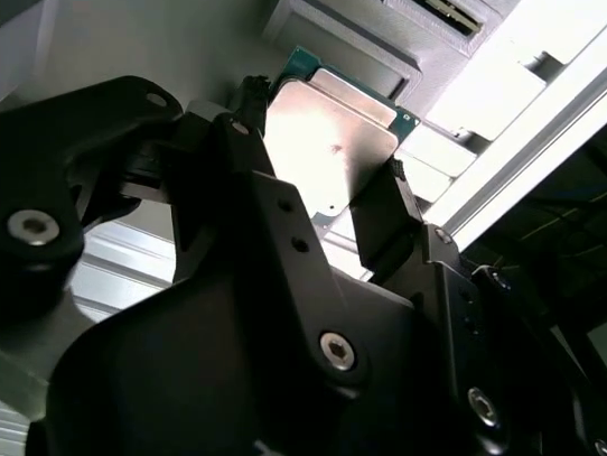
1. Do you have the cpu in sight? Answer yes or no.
Yes
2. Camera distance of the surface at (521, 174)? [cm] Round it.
21 cm
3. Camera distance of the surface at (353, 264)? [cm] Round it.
25 cm
